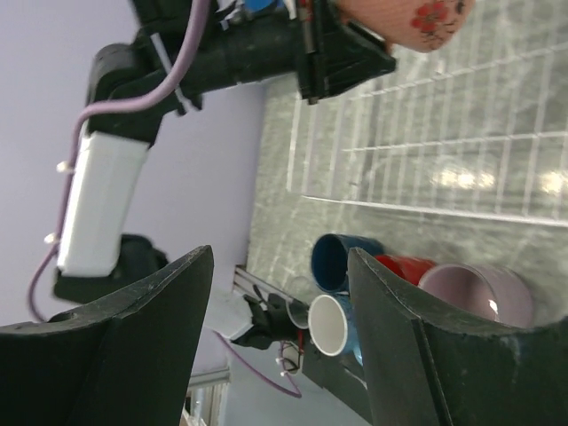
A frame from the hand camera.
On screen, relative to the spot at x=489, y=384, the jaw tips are higher.
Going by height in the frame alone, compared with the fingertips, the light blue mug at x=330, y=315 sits lower.
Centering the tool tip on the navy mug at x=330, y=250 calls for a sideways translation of 2.7 inches to the right.
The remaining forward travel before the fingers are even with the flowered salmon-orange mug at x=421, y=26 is 8.6 inches.
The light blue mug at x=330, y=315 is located 15.0 inches from the end effector's fingertips.
